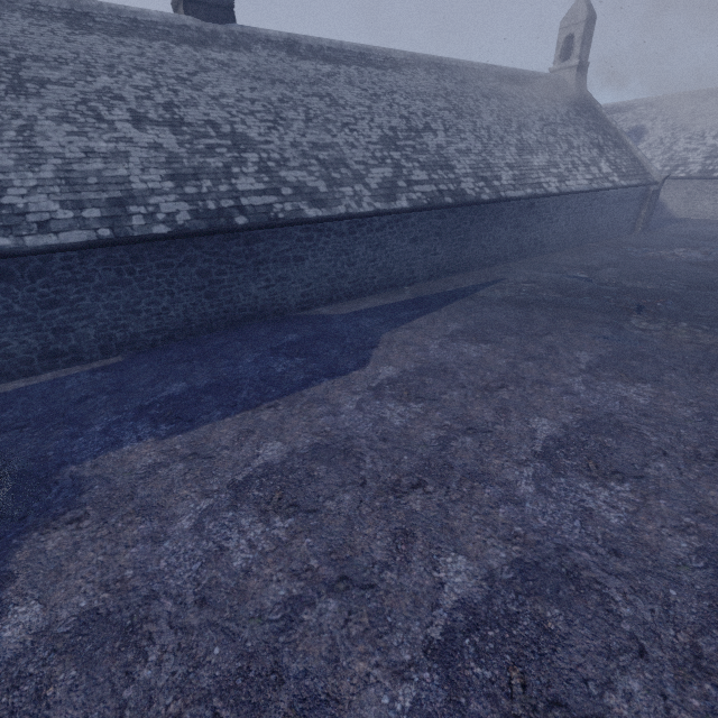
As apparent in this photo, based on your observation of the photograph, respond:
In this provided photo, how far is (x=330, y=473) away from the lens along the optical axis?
215 inches

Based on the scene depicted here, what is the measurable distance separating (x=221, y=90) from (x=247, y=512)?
13.3 meters

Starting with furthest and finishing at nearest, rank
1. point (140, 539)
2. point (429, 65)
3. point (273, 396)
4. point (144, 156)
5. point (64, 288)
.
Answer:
point (429, 65)
point (144, 156)
point (64, 288)
point (273, 396)
point (140, 539)

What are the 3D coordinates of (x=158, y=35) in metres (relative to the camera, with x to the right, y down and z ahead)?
(-6.68, -10.80, 11.98)

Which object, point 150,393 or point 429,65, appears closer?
point 150,393

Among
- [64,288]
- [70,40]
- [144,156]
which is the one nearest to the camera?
[64,288]

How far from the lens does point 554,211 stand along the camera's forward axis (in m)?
17.6

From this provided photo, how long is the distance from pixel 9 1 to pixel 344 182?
34.6ft

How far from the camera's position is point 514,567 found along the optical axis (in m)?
4.09

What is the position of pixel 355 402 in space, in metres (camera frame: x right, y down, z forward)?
(-0.08, 0.86, 7.15)

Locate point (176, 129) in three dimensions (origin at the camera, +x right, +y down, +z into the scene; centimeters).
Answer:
(-527, -664, 1038)

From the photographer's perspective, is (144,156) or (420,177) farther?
(420,177)

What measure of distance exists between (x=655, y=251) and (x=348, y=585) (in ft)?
71.8

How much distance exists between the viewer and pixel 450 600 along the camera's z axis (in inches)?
149

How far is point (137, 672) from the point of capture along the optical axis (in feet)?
11.0

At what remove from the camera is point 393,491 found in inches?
201

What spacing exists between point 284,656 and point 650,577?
3.96 metres

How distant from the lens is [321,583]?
400 cm

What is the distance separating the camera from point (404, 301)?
12.6 metres

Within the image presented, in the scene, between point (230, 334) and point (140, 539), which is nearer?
point (140, 539)

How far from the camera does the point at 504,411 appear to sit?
6707 millimetres

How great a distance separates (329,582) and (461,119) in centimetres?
1908

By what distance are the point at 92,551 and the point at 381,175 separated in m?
12.9
